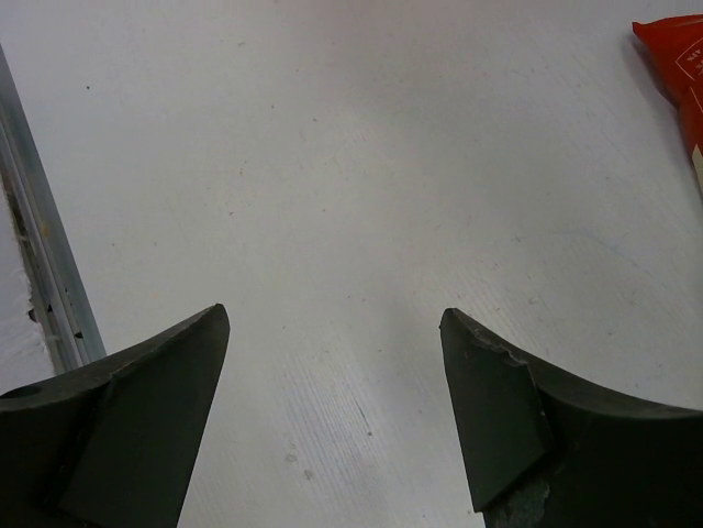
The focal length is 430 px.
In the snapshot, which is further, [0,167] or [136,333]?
[0,167]

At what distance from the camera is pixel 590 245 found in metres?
0.266

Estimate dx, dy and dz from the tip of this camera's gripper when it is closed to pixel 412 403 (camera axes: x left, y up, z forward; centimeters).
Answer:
(-4.4, -6.7, 12.1)

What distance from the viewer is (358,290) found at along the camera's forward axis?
0.291 metres

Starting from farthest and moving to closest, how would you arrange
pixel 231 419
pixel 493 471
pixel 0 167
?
1. pixel 0 167
2. pixel 231 419
3. pixel 493 471

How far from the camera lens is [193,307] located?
1.031ft

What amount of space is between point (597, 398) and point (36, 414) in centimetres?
8.8

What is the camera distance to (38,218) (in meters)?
0.364

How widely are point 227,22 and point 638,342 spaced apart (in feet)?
1.260

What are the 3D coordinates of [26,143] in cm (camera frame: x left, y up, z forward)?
(29.0, 11.3, 38.0)

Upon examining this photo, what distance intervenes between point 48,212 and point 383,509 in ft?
1.159

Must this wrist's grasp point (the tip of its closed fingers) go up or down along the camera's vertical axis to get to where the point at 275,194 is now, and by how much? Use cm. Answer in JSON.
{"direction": "up", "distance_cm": 7.3}

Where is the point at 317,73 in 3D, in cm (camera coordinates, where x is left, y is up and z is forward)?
(2.6, 15.2, 32.9)

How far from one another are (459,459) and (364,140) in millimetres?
222

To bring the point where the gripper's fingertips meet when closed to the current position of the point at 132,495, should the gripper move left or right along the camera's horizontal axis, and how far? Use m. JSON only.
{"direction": "left", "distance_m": 0.038}

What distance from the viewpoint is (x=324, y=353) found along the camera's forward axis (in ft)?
0.944

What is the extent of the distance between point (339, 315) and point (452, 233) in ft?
0.303

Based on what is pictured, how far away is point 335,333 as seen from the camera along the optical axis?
0.947 ft

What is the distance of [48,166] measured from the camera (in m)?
0.368

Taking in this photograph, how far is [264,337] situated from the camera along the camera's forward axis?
299 mm

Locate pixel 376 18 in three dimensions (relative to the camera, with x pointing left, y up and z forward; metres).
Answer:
(-0.019, 0.194, 0.328)

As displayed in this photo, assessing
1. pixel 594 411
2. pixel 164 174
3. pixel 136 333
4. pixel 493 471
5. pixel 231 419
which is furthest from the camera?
pixel 164 174

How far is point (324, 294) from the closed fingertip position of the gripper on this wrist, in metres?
0.147

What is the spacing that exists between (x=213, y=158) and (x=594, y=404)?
32.2 cm

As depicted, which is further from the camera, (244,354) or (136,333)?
(136,333)

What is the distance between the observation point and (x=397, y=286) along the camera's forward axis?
28.6cm

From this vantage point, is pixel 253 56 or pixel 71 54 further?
pixel 71 54
